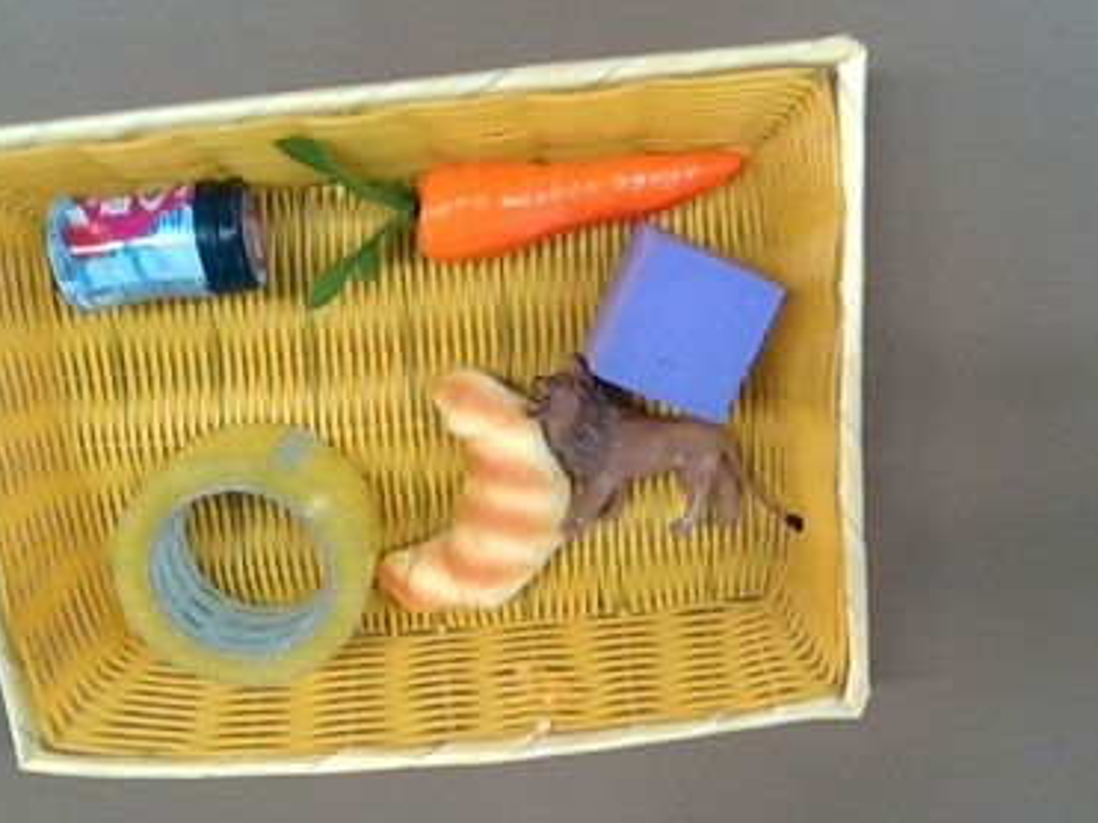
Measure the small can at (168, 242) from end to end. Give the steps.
Actual span ~ 8.4 cm
Endpoints: (49, 256), (261, 232)
Span in pixels = sqrt((261 - 49)**2 + (256 - 232)**2) = 213 px
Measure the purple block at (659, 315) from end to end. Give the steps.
Actual span ~ 6.6 cm
Endpoints: (607, 293), (754, 356)
Span in pixels = sqrt((754 - 607)**2 + (356 - 293)**2) = 160 px
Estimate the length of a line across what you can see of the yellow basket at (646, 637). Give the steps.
Actual span ~ 28.9 cm
Endpoints: (359, 86), (433, 763)
Span in pixels = sqrt((433 - 359)**2 + (763 - 86)**2) = 681 px
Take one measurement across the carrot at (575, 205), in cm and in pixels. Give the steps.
Actual span ~ 11.3 cm
Endpoints: (419, 214), (682, 199)
Span in pixels = sqrt((682 - 419)**2 + (214 - 199)**2) = 263 px
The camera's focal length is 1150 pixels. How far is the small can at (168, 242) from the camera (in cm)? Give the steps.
Depth = focal length * actual span / span in pixels = 1150 * 8.4 / 213 = 45.4 cm
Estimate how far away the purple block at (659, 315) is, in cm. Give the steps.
Depth = focal length * actual span / span in pixels = 1150 * 6.6 / 160 = 47.4 cm
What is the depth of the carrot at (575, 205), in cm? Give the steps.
Depth = focal length * actual span / span in pixels = 1150 * 11.3 / 263 = 49.4 cm
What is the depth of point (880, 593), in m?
0.57
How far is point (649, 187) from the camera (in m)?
0.49
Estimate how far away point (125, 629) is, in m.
0.56
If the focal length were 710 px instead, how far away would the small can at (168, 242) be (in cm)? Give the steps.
Depth = focal length * actual span / span in pixels = 710 * 8.4 / 213 = 28.0 cm
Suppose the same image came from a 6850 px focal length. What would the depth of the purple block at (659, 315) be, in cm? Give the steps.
Depth = focal length * actual span / span in pixels = 6850 * 6.6 / 160 = 282.6 cm
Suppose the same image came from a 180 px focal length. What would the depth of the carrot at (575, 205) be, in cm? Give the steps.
Depth = focal length * actual span / span in pixels = 180 * 11.3 / 263 = 7.7 cm
